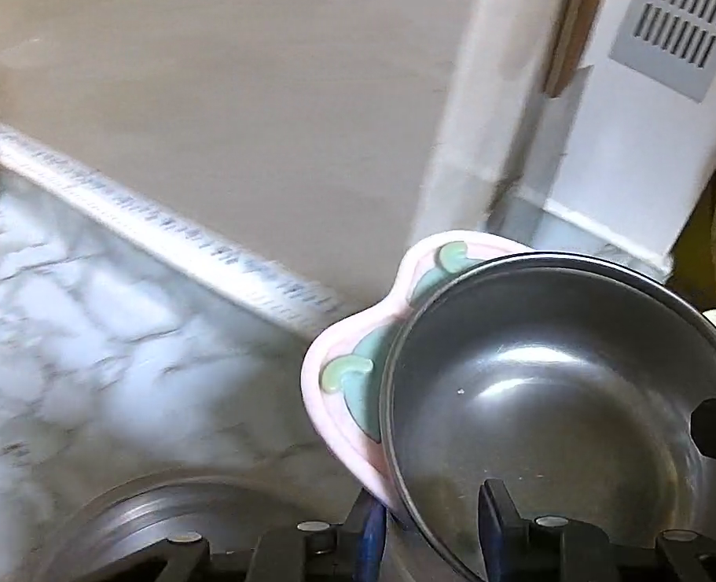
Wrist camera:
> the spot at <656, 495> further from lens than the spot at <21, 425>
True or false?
False
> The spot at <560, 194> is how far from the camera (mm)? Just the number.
490
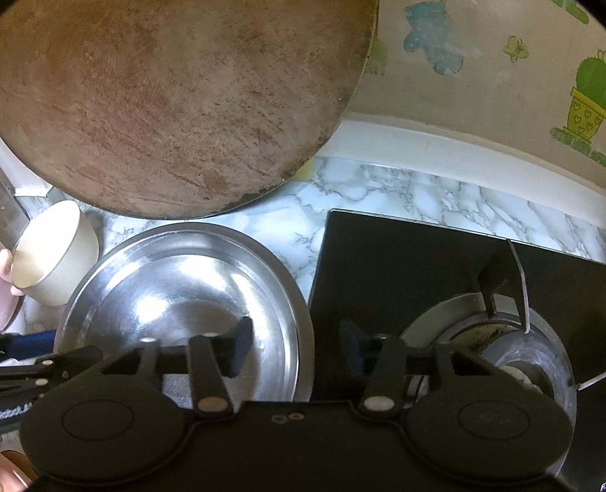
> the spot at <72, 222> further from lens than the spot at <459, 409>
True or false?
True
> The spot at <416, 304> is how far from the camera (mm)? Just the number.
205
